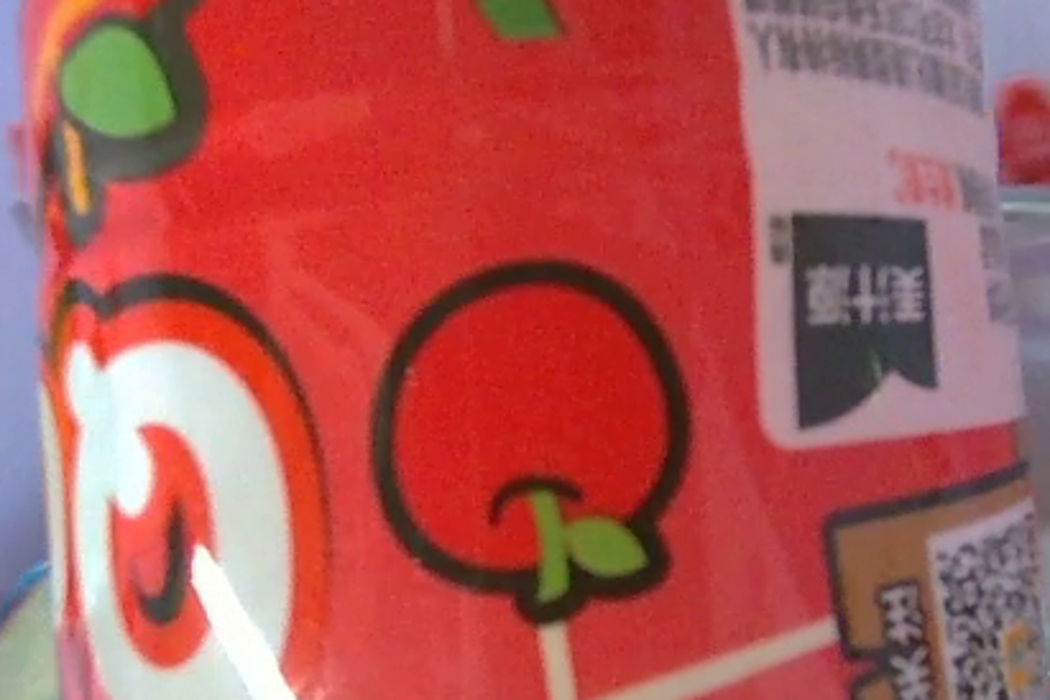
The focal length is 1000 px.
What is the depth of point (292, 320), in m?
0.06
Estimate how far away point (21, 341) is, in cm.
72.7
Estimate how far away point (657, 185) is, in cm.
6.2
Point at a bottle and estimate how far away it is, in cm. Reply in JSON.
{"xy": [542, 509], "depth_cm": 6.0}
